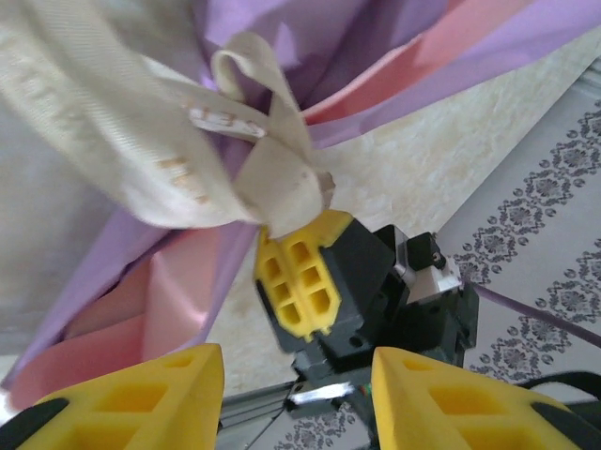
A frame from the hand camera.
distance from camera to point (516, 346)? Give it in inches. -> Point (516, 346) sits about 21.7in away.
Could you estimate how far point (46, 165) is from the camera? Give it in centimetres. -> Looks like 15.9cm.
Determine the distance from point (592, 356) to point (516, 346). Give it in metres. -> 0.091m
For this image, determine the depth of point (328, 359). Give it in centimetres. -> Estimated at 16.5cm.
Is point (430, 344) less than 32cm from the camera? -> yes
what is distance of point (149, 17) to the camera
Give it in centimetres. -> Point (149, 17) sits about 14.8cm away.
